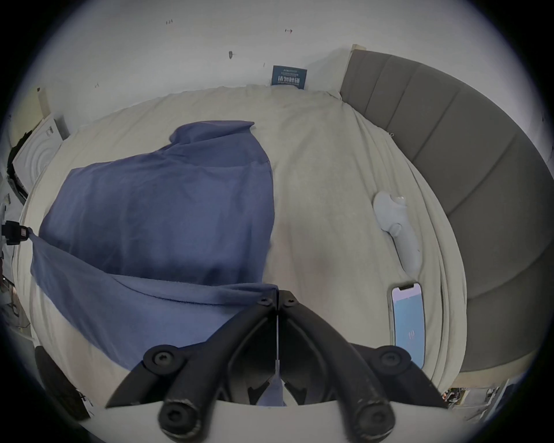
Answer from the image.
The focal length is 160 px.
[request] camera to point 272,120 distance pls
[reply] It's roughly 35.1 cm from the lens.
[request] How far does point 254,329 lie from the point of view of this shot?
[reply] Depth: 6.8 cm.
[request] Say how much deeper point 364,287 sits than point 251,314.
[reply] Around 9.6 cm, I think.
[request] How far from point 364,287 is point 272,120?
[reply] The distance is about 39.3 cm.
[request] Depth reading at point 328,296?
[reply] Maybe 16.7 cm.
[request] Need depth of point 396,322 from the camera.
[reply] The depth is 14.8 cm.
